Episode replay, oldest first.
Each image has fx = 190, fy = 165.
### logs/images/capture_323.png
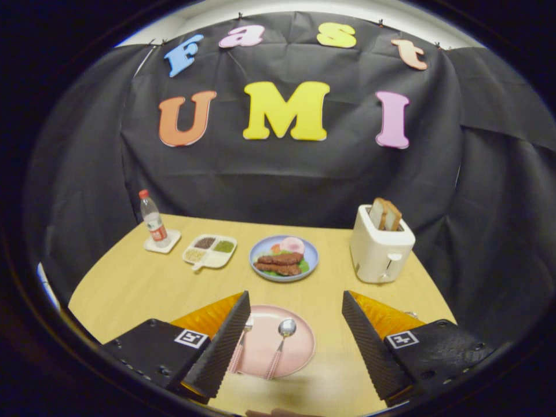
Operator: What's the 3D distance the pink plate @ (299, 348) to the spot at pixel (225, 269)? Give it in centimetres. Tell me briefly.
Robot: Approximately 33.2 cm.
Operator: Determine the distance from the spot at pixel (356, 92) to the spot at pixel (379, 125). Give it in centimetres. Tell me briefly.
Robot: 19.1 cm or so.
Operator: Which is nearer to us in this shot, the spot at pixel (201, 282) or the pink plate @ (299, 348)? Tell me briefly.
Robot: The pink plate @ (299, 348).
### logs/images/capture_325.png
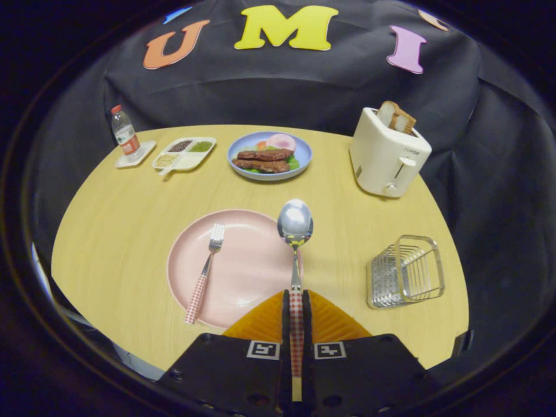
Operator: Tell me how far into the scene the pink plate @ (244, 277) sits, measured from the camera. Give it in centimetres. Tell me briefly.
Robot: Maybe 26.1 cm.
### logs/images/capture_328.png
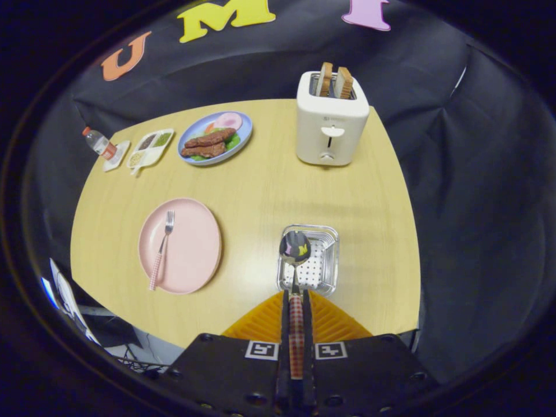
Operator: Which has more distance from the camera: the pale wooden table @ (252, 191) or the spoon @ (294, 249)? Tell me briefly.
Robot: The pale wooden table, I'd say.
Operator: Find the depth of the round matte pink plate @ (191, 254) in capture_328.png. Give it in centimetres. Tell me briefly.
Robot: Roughly 33.3 cm.
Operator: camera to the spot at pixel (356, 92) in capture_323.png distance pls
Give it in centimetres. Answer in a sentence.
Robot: The camera is 56.6 cm from the spot at pixel (356, 92) in capture_323.png.
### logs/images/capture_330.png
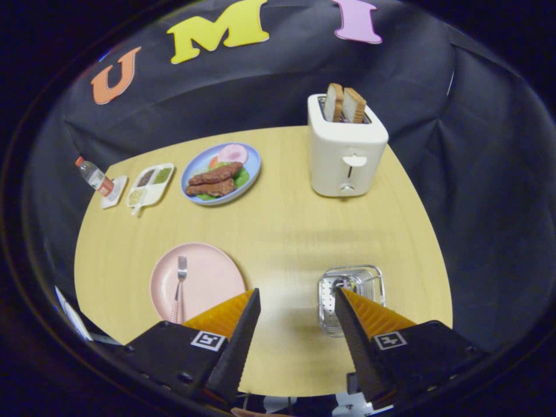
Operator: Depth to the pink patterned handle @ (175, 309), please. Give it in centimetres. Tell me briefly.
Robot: It's roughly 25.0 cm from the lens.
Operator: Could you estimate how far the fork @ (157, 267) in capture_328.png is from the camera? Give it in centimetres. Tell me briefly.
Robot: It's 30.0 cm away.
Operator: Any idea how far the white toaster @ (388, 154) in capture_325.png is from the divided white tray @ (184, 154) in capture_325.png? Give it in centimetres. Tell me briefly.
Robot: I get 48.9 cm.
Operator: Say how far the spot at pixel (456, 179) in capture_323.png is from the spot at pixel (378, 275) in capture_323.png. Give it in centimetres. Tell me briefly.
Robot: Just about 75.8 cm.
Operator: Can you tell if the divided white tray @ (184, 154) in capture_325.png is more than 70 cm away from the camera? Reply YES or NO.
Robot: NO.
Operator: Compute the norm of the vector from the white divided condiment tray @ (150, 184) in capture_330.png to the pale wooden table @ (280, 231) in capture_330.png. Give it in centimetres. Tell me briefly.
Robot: About 42.0 cm, straight-line.
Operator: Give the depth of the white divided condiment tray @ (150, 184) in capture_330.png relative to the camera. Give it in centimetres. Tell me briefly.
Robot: Maybe 45.0 cm.
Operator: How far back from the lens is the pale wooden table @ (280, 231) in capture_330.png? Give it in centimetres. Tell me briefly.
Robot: 35.0 cm, roughly.
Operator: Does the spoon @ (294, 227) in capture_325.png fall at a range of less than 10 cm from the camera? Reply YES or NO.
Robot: NO.
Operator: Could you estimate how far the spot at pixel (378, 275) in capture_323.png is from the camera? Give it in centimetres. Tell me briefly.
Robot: It's roughly 41.0 cm from the lens.
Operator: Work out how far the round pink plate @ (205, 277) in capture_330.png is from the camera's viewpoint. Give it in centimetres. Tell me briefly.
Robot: I'd estimate 30.4 cm.
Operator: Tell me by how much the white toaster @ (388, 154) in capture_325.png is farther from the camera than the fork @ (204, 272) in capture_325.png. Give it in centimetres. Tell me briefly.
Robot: Something like 5.0 cm.
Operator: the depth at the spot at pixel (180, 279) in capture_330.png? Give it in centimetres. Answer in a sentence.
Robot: The camera is 30.3 cm from the spot at pixel (180, 279) in capture_330.png.
